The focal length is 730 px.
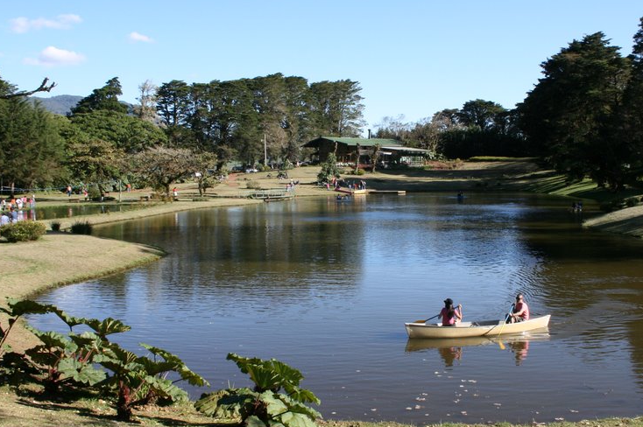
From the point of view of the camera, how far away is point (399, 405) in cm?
1491

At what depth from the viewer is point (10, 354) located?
14.1 m

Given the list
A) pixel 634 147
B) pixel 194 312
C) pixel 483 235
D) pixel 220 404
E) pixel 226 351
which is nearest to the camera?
pixel 220 404

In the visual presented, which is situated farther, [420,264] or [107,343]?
[420,264]

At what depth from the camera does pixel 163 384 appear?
42.2 feet

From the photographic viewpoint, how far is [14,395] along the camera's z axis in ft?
41.4

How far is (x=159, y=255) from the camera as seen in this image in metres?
40.2

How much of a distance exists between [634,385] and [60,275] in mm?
24025

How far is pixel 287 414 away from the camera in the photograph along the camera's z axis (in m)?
11.1

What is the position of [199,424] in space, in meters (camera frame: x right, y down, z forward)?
(-2.04, 3.55, 12.28)

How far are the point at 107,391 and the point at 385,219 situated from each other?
51.5m

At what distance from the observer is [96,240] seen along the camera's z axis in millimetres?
41787

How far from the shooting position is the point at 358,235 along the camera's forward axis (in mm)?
49695

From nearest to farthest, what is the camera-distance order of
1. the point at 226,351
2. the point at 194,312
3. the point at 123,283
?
the point at 226,351 → the point at 194,312 → the point at 123,283

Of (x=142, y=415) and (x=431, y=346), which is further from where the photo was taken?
(x=431, y=346)

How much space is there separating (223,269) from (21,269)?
8.88 m

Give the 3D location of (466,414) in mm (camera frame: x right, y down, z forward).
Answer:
(2860, 3967, 14213)

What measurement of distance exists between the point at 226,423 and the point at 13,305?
15.3 feet

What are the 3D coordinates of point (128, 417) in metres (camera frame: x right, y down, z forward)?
(-3.12, 3.31, 11.90)

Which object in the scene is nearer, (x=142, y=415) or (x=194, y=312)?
(x=142, y=415)

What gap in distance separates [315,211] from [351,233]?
23.2 metres

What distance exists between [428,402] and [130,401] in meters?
6.15

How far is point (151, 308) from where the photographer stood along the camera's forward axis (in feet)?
84.7
